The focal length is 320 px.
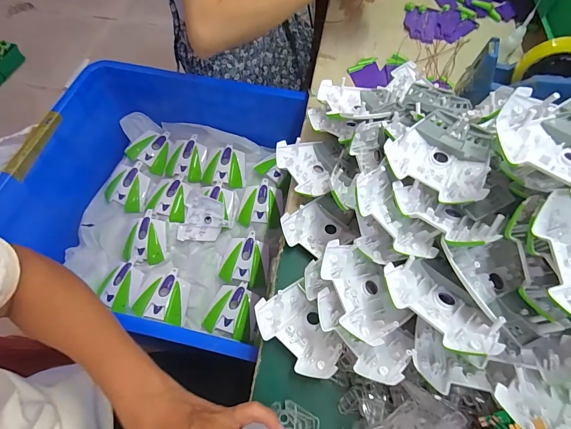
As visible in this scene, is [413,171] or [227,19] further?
[227,19]

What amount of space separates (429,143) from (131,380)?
0.389m

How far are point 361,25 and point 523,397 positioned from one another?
64.8 centimetres

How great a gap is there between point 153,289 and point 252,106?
1.386ft

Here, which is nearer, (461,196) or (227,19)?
(461,196)

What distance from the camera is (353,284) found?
33.1 cm

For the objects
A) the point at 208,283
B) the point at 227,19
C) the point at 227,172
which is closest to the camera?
the point at 227,19

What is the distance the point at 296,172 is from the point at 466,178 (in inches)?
8.32

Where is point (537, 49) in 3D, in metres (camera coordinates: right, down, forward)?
(0.359, -0.235, 0.453)

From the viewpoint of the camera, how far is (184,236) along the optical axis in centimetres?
64.3

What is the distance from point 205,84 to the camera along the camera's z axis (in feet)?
2.133

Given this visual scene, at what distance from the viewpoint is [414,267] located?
0.317m

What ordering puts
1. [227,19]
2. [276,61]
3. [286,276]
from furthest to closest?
1. [276,61]
2. [227,19]
3. [286,276]

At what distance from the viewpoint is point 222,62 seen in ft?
2.249

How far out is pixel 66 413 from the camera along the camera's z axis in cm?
35.2

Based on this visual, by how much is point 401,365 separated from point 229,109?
0.617 metres

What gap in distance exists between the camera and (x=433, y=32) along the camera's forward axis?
0.619 meters

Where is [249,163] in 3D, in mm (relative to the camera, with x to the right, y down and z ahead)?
(-83, -118, 732)

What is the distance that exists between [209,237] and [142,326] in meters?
0.246

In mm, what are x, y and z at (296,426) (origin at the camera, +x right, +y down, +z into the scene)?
(11, 211, 315)

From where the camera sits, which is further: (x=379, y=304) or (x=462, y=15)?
(x=462, y=15)

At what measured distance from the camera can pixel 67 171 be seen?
2.103 ft

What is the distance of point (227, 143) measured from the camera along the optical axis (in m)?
0.714
